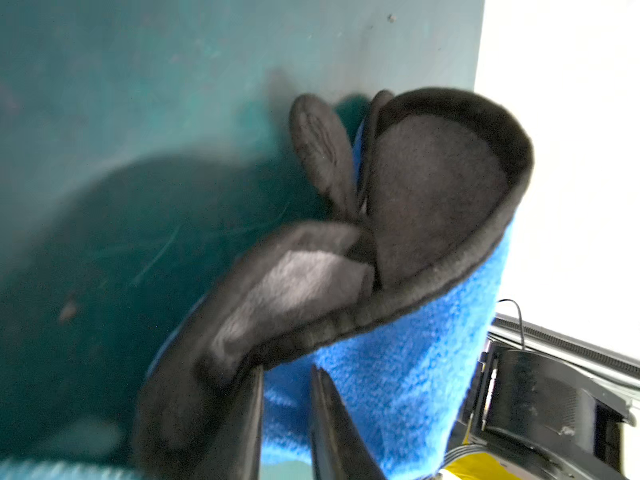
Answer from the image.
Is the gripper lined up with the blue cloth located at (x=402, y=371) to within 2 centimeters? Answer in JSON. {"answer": false}
